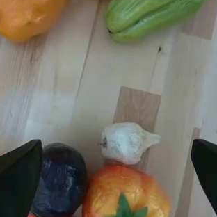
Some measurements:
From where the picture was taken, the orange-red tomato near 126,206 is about 18 centimetres away.
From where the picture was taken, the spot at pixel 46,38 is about 23 centimetres away.
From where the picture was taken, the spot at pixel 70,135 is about 23 centimetres away.
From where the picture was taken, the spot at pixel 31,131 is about 23 centimetres away.
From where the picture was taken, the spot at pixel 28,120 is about 23 centimetres away.
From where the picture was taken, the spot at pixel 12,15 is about 18 centimetres away.
